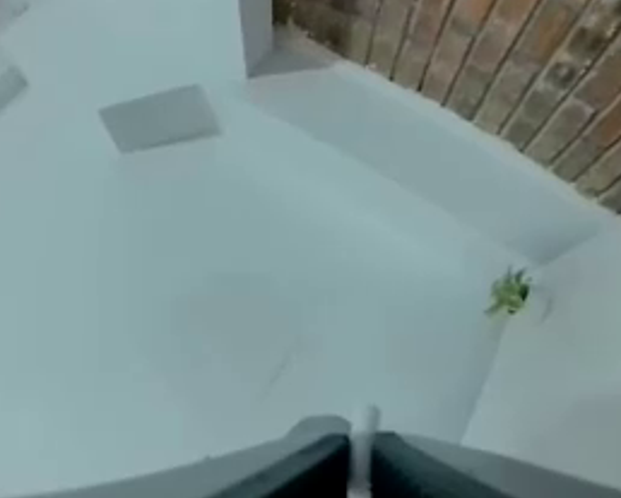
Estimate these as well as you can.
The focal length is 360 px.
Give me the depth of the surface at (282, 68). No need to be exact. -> 69cm.
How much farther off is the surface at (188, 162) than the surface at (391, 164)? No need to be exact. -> 17cm.
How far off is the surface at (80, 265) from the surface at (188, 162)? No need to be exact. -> 31cm.
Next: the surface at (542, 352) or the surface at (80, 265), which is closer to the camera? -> The surface at (542, 352).
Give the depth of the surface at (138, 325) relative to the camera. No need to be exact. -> 64cm.
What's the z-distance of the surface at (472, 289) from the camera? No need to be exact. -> 68cm.
